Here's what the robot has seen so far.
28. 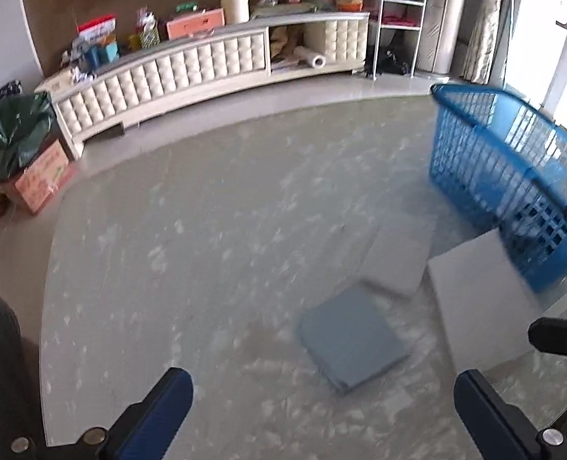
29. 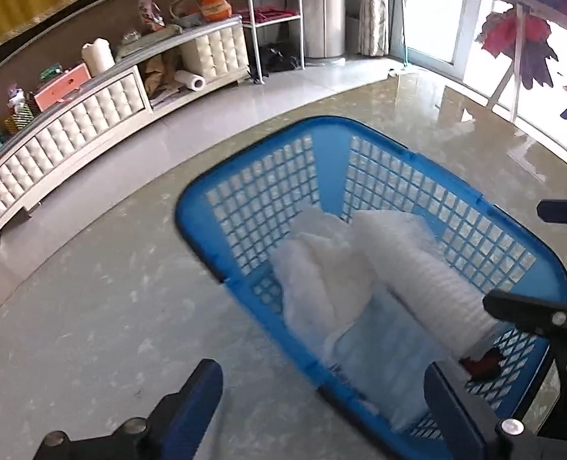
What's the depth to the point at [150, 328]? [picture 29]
Approx. 29.5 cm.
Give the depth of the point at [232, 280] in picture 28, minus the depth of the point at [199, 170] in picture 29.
-15.2 cm.
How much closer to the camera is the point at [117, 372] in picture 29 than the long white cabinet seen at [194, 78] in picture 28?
109.0 cm.
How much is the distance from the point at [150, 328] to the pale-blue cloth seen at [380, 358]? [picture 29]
Approx. 23.8 cm.
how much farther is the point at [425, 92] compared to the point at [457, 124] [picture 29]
Approx. 8.9 cm.
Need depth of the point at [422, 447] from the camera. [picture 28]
Approx. 17.7 cm.
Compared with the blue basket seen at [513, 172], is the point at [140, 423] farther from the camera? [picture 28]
Nope.
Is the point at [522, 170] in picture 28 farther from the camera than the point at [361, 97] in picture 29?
Nope.
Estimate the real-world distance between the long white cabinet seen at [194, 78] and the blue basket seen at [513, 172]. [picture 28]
Approx. 147.8 cm.
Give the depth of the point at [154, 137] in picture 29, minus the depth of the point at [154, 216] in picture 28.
98.5 cm.
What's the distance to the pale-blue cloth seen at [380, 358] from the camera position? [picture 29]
Approx. 17.2 cm.
